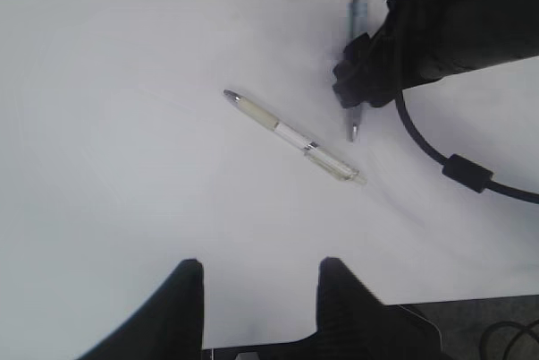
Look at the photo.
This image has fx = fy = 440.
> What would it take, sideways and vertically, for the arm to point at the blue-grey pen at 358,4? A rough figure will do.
93mm right / 72mm up.
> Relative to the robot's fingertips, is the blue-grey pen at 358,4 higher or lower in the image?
Higher.
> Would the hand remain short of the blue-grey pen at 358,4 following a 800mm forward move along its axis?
No.
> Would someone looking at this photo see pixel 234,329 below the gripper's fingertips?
Yes.
